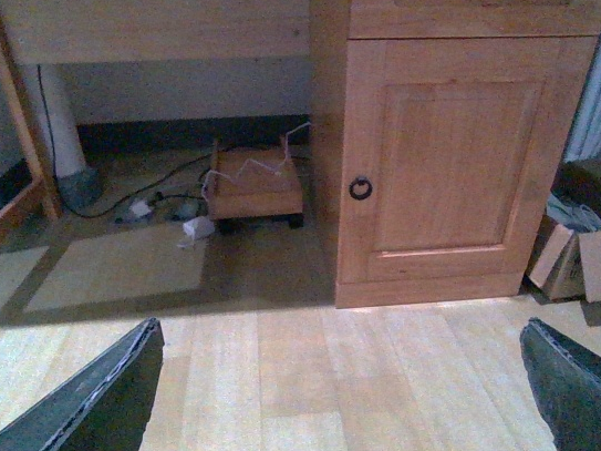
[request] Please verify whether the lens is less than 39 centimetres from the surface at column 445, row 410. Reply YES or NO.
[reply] NO.
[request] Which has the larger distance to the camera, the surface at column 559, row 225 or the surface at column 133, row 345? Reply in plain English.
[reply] Out of the surface at column 559, row 225 and the surface at column 133, row 345, the one further from the camera is the surface at column 559, row 225.
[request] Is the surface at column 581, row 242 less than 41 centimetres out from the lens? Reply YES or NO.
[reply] NO.
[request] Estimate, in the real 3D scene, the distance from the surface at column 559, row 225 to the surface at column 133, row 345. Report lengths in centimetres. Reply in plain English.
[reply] The distance of the surface at column 559, row 225 from the surface at column 133, row 345 is about 97.5 centimetres.
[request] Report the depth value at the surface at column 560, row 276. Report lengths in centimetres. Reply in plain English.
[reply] The camera is separated from the surface at column 560, row 276 by 91.1 centimetres.
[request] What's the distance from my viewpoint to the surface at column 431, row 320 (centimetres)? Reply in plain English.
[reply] Along the camera's viewing axis, the surface at column 431, row 320 is 89.7 centimetres out.
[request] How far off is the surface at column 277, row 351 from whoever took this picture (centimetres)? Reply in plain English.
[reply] The camera is separated from the surface at column 277, row 351 by 84.1 centimetres.
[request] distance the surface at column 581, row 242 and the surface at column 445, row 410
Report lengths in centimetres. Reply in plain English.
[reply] Between the surface at column 581, row 242 and the surface at column 445, row 410, the distance is 42.9 centimetres.
